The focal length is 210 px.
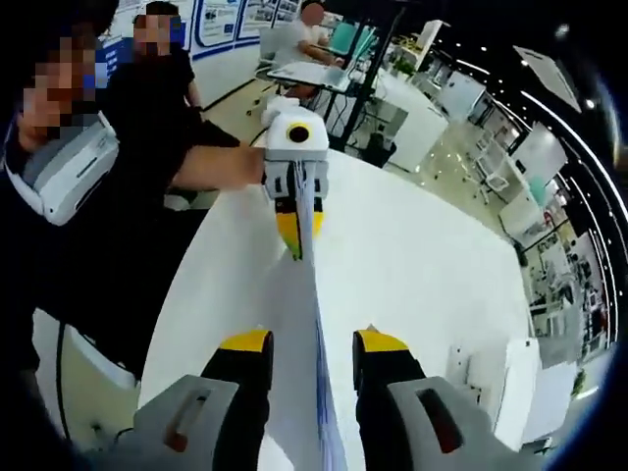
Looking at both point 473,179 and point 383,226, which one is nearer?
point 383,226

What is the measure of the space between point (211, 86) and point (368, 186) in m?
2.252

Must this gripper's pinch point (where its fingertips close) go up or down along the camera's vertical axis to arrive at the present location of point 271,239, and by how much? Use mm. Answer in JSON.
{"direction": "up", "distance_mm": 53}

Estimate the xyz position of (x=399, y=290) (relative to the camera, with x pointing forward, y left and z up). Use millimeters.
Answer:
(383, -176, -106)

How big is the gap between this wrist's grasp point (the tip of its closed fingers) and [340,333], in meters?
0.218

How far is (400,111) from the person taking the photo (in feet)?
4.890

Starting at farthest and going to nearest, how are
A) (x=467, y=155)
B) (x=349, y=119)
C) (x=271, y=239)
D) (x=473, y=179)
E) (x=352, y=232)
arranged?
(x=467, y=155)
(x=473, y=179)
(x=349, y=119)
(x=352, y=232)
(x=271, y=239)

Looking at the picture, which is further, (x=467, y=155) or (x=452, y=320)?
(x=467, y=155)

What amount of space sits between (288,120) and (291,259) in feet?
0.759

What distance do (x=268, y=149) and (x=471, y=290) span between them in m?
0.586

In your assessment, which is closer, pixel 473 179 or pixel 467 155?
pixel 473 179

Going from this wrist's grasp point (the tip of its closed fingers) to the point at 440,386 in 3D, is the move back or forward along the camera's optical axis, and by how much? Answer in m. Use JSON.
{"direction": "back", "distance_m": 0.080}

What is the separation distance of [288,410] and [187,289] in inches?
9.86

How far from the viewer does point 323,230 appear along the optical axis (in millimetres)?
410

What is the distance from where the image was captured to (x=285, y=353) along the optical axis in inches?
10.96

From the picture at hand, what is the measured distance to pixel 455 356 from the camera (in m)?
0.330

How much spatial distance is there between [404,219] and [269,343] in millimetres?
482

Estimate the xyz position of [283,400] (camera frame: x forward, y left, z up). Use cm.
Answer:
(23.9, 4.5, -24.5)

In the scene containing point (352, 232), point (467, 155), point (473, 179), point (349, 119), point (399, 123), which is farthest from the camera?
point (467, 155)

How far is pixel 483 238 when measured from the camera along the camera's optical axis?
566mm

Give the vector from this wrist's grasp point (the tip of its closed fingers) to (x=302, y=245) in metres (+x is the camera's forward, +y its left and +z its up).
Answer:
(0.067, 0.021, 0.049)

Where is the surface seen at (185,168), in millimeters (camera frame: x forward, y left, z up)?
(382, 285, 158)

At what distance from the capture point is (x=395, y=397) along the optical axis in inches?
1.88

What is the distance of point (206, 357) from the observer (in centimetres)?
24.5

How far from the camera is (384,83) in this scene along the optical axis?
1431 mm

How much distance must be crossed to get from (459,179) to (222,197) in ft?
10.684

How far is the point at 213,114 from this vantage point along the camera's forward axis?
176.7 centimetres
